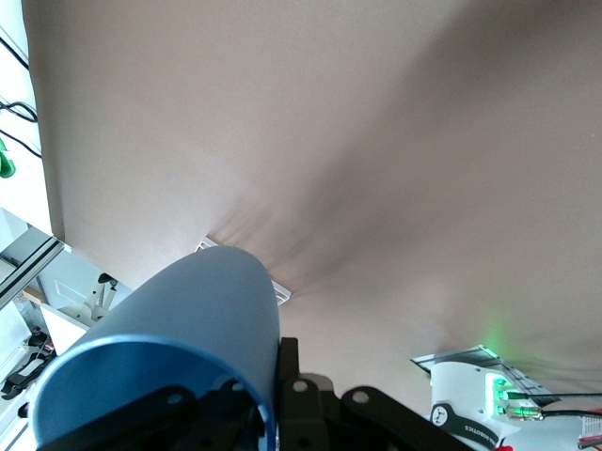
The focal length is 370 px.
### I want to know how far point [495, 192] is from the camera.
446 millimeters.

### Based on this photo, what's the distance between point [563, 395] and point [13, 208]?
1454 millimeters.

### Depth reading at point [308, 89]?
438 millimeters.

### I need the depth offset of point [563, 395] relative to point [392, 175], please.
228 millimeters.

